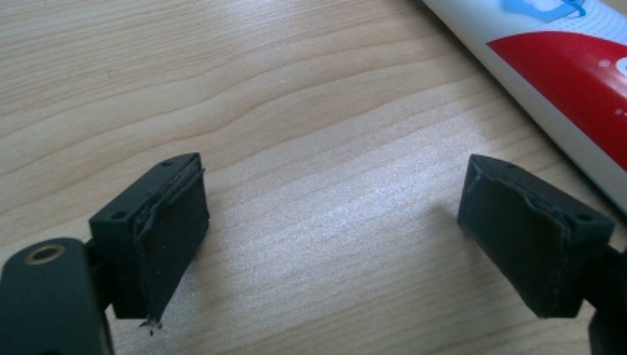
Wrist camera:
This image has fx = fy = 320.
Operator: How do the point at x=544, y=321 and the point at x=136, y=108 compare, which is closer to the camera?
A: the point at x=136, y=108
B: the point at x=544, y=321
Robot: B
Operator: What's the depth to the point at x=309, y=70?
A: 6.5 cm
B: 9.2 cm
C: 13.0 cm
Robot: C
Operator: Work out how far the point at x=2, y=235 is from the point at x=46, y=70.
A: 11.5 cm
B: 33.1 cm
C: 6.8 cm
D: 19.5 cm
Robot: C
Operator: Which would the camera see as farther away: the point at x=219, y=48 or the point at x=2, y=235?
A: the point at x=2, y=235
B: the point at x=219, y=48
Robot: B
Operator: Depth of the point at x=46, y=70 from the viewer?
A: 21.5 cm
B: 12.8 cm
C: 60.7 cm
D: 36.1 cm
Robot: B
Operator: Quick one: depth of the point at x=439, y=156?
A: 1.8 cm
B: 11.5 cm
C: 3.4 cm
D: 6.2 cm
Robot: B
